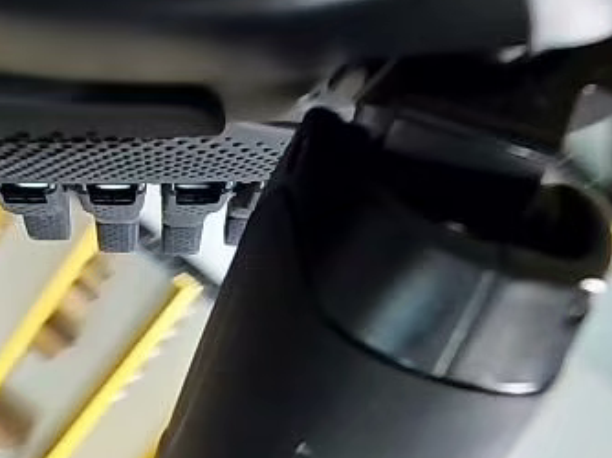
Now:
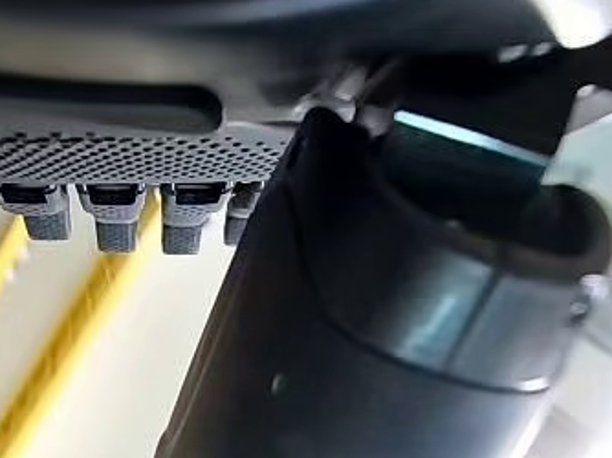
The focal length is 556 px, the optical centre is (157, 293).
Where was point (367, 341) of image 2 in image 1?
on the gripper
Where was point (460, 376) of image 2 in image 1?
on the gripper
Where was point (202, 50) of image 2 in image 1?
on the gripper
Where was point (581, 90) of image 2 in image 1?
on the gripper
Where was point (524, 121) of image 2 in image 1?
on the gripper
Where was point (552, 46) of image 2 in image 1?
on the gripper
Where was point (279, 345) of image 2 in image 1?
on the gripper
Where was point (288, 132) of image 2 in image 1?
on the gripper
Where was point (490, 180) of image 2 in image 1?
on the gripper
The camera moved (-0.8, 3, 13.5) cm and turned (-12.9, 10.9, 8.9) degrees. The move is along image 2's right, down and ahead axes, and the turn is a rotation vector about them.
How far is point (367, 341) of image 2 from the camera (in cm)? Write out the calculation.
Same point in image 1: it moves with the camera, so can't triangulate
Depth ≈ 5.7 cm
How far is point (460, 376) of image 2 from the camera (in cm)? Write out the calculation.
Same point in image 1: it moves with the camera, so can't triangulate
Depth ≈ 5.6 cm
